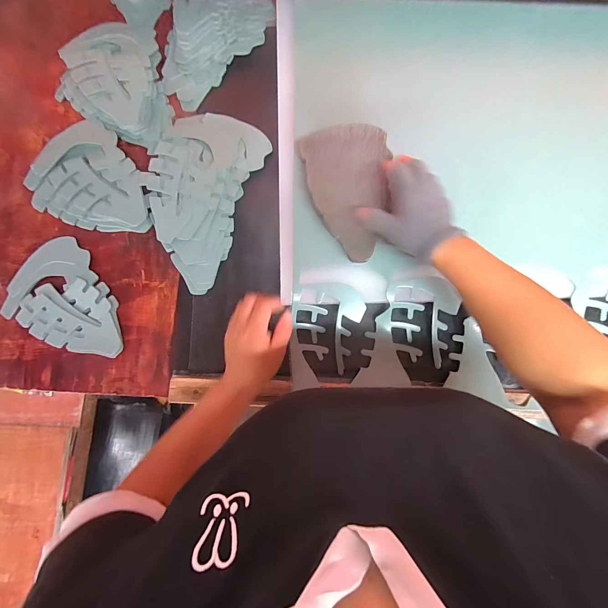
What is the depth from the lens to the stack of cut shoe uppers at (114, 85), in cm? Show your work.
Edges: (125, 23), (125, 141)
Real span across the view ≈ 18.6 cm
Span in pixels = 141 - 23 = 118 px
Focal length ≈ 320 px
Distance from the camera = focal length · real span / span in pixels = 320 · 18.6 / 118 = 50.4 cm
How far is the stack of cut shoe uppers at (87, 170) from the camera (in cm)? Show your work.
Edges: (23, 181), (140, 181)
Real span across the view ≈ 17.8 cm
Span in pixels = 140 - 23 = 117 px
Distance from the camera = focal length · real span / span in pixels = 320 · 17.8 / 117 = 48.7 cm
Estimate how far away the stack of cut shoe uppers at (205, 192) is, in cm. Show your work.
Edges: (259, 130), (190, 294)
Real span across the view ≈ 26.7 cm
Span in pixels = √((259 - 190)² + (294 - 130)²) = 178 px
Distance from the camera = focal length · real span / span in pixels = 320 · 26.7 / 178 = 48.0 cm
